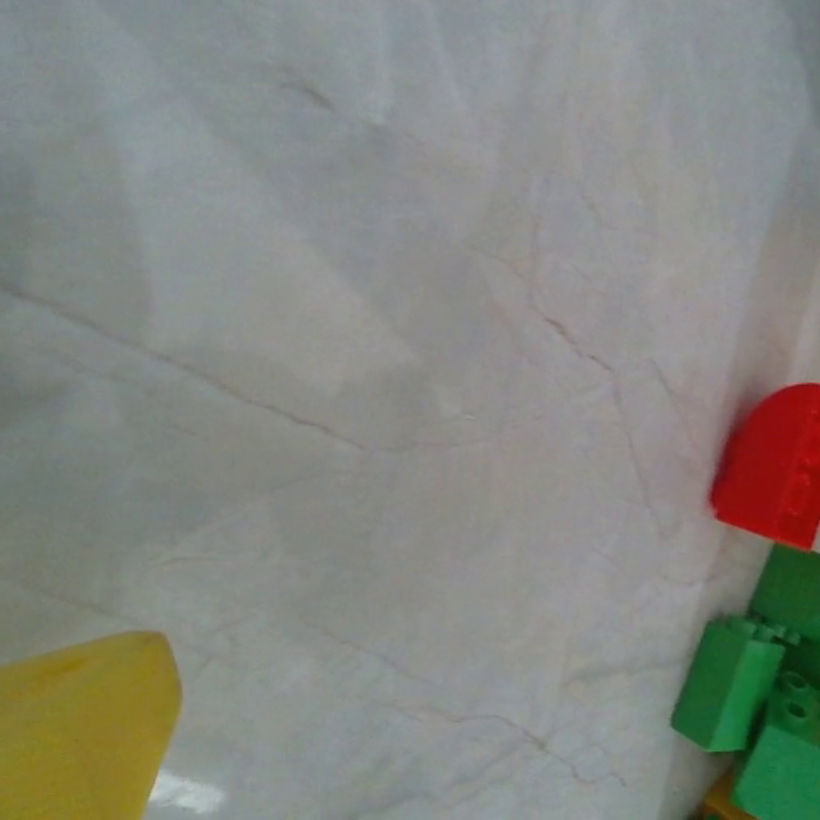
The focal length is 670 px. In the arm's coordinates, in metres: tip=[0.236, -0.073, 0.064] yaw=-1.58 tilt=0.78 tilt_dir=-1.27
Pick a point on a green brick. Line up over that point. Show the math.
Green brick: pixel (733, 667)
Spot straight below the gripper: (335, 554)
Gap right in the picture ≈ 0.127 m
Gap up in the picture ≈ -0.076 m
Picture right, in the arm's axes = (cos(yaw), sin(yaw)) = (cos(-1.58), sin(-1.58)) = (-0.009, -1.000)
Picture up, in the arm's axes = (-sin(yaw), cos(yaw)) = (1.000, -0.009)
Move = gap right * picture right + gap up * picture up = 0.127 * (-0.009, -1.000) + (-0.076) * (1.000, -0.009) = (-0.077, -0.126) m
Target = tip + move = (0.236, -0.073) + (-0.077, -0.126) = (0.159, -0.199) m
Distance to move = sqrt((-0.077)^2 + (-0.126)^2) = 0.148 m
Already lined up (within 0.02 m)? 0.148 >= 0.02, so no
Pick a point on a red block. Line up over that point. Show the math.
Red block: pixel (779, 462)
Spot straight below the gripper: (335, 554)
Gap right in the picture ≈ 0.130 m
Gap up in the picture ≈ -0.006 m, ignoring height (the point only appears above the landing spot because of the viewpoint)
Picture right, in the arm's axes = (cos(yaw), sin(yaw)) = (cos(-1.58), sin(-1.58)) = (-0.009, -1.000)
Picture up, in the arm's axes = (-sin(yaw), cos(yaw)) = (1.000, -0.009)
Move = gap right * picture right + gap up * picture up = 0.130 * (-0.009, -1.000) + (-0.006) * (1.000, -0.009) = (-0.007, -0.130) m
Target = tip + move = (0.236, -0.073) + (-0.007, -0.130) = (0.229, -0.203) m
Distance to move = sqrt((-0.007)^2 + (-0.130)^2) = 0.130 m
Already lined up (within 0.02 m)? 0.130 >= 0.02, so no
